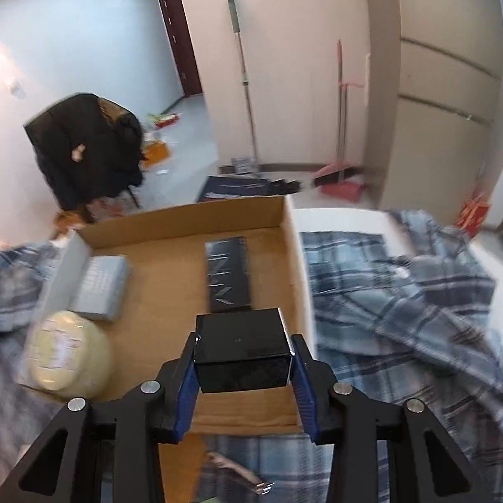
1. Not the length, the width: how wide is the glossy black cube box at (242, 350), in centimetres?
4.0 centimetres
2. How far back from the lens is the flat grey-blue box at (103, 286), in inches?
8.3 inches
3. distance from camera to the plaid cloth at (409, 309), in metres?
0.155 metres
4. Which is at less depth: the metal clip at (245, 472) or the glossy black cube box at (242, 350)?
The glossy black cube box
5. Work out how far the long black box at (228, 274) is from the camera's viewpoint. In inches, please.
7.9 inches
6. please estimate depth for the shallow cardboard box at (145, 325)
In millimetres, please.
206 millimetres
